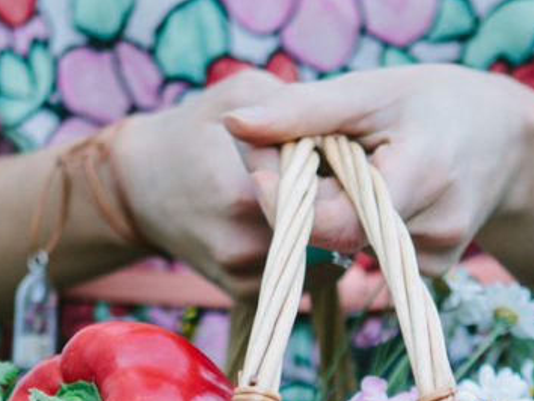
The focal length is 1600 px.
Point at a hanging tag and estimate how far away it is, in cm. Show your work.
Pixel: (35, 315)
Edges: (30, 368), (39, 251)
Size in pixels = √((39 - 30)² + (368 - 251)²) = 117 px
Actual size ≈ 5.6 cm
Distance from the camera = focal length · actual size / size in pixels = 1600 · 5.6 / 117 = 76.6 cm
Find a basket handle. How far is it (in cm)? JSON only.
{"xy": [287, 299], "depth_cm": 55.8}
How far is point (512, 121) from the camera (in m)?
0.667
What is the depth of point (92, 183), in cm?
73.4
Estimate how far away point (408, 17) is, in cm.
83.6
